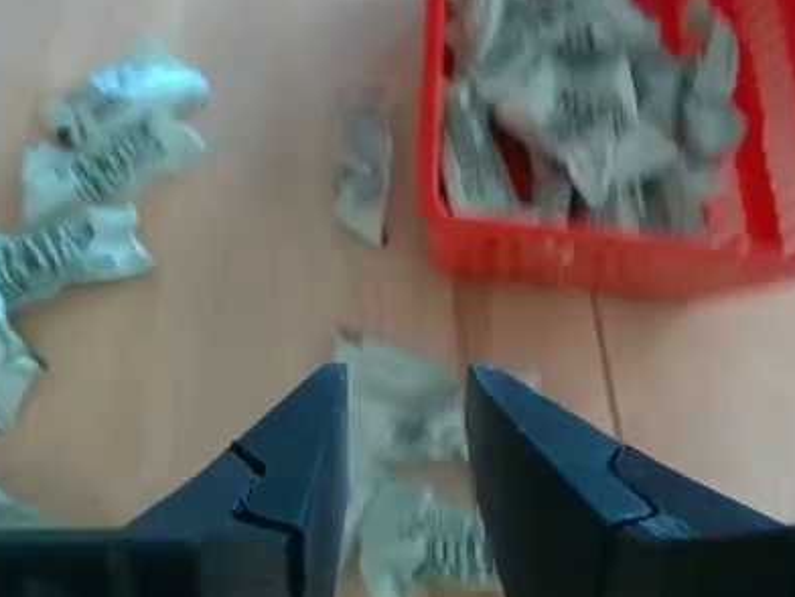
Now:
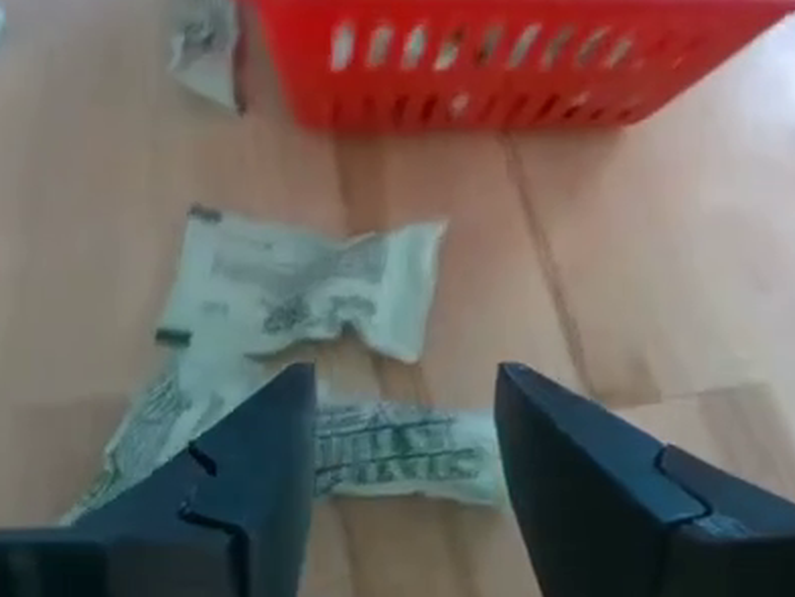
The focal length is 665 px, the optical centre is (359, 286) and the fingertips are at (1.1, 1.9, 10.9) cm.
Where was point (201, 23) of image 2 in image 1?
[365, 174]
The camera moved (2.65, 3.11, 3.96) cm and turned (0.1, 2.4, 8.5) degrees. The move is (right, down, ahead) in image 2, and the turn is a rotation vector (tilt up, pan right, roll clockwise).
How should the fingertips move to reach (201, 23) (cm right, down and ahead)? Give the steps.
In image 1: (365, 174)
Lens distortion: small
Without the rotation = (365, 174) rotated by (-0.1, -2.4, -8.5) degrees = (321, 177)
Shift in y = 177 − 23 = 154 px
Pixels from centre = 177 − 286 = -109 px
Depth = (focal length × move down − pixels from centre × move ahead) / shift = (665 × 3.11 − (-109) × 3.96) / 154 = (2068.15 − (-431.64)) / 154 = 2499.79 / 154 = 16.2 cm
Right of the camera = (x − centre x) × depth / focal length = (201 − 359) × 16.2 / 665 = -3.8 cm
Down from the camera = (y − centre y) × depth / focal length = (23 − 286) × 16.2 / 665 = -6.4 cm
Offset = (right, down, depth) − fingertips = (-3.8, -6.4, 16.2) − (1.1, 1.9, 10.9) = (-4.9, -8.3, 5.3) cm
Between the fingers? no
